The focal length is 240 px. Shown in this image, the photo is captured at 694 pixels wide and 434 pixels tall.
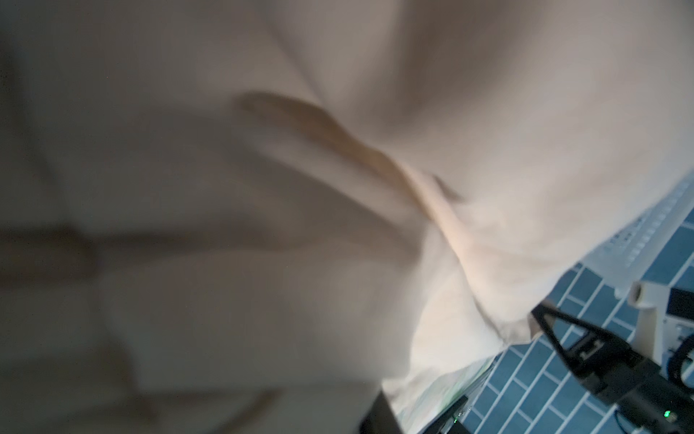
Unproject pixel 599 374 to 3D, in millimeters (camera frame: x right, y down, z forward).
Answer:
(293, 144, 271)

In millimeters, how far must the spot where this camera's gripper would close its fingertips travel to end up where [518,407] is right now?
818

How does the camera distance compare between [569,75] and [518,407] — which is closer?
[569,75]

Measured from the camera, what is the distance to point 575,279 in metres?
0.587

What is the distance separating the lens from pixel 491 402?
68.6 cm

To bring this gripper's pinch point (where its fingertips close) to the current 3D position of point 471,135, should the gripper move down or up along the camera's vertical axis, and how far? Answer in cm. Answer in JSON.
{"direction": "up", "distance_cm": 7.0}

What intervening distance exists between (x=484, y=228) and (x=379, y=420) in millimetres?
59

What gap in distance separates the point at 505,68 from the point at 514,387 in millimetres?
855

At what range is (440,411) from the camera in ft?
1.571

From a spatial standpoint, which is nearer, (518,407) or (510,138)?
(510,138)

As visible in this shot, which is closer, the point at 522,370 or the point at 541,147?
the point at 541,147

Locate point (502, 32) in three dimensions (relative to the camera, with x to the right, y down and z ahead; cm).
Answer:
(2.9, -3.3, 4.3)

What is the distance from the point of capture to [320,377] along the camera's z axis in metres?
0.064

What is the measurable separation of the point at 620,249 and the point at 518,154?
495 mm

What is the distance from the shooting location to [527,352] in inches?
25.08

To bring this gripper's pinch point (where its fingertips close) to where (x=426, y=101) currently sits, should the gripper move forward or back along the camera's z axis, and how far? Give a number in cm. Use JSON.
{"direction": "back", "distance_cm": 4.5}

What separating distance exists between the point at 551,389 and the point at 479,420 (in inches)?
8.40

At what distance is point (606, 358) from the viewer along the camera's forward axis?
27.5 cm

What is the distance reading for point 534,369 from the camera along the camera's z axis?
0.624 metres

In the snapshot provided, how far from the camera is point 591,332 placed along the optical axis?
0.959 ft

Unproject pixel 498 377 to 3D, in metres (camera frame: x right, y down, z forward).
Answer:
(0.450, 0.369, 0.678)

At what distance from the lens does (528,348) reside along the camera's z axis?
638mm

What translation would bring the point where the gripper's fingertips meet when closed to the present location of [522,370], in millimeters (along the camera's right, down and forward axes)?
(490, 282, 549)

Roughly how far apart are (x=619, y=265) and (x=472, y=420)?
0.579 m

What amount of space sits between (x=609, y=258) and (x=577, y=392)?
1.268ft
